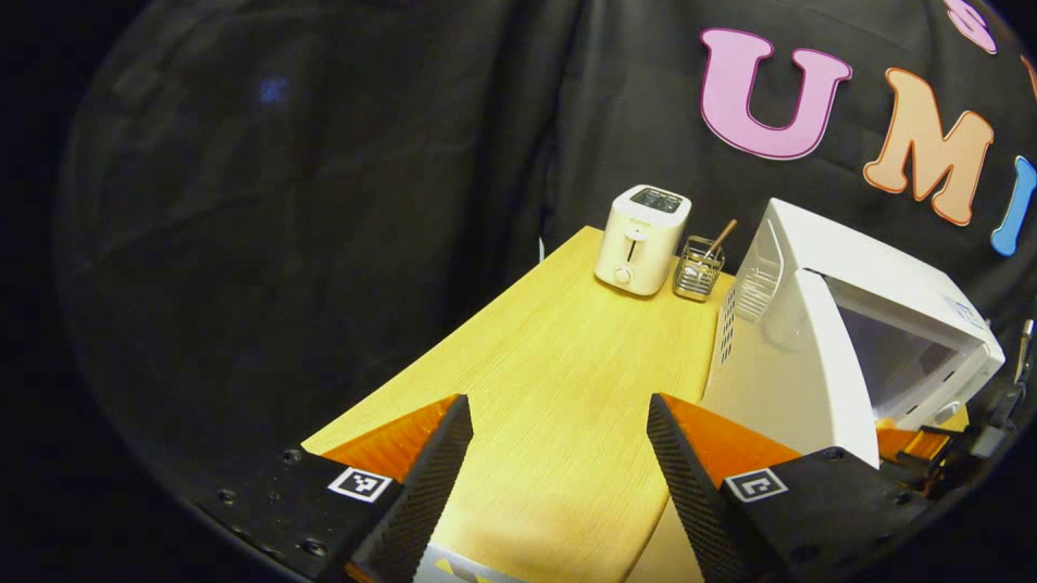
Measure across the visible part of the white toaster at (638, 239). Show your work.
Actual span ≈ 12.1 cm
Edge pixels: (605, 228), (674, 251)
Span in pixels = √((674 - 605)² + (251 - 228)²) = 73 px
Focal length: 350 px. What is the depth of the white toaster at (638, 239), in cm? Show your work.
Depth = focal length × actual span / span in pixels = 350 × 12.1 / 73 = 58.0 cm
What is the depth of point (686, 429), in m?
0.104
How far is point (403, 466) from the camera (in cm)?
7.6
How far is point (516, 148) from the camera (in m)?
0.710
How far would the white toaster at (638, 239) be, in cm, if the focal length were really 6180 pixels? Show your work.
Depth = focal length × actual span / span in pixels = 6180 × 12.1 / 73 = 1024.4 cm
